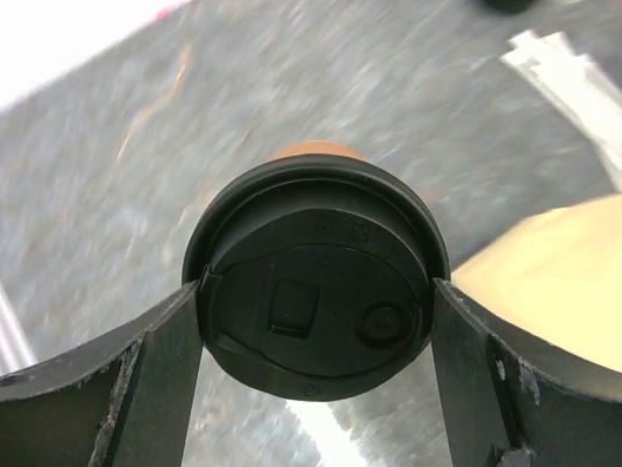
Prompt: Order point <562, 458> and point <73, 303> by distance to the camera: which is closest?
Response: point <562, 458>

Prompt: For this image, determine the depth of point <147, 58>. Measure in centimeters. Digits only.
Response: 61.1

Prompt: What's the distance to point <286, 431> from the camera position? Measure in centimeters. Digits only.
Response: 48.8

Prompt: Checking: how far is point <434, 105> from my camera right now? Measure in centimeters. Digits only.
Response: 56.2

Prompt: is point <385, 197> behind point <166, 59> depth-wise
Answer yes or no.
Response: No.

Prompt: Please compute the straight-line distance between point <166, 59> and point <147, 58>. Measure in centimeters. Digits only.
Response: 2.6

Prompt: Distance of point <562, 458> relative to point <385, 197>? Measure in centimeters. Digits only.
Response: 8.7

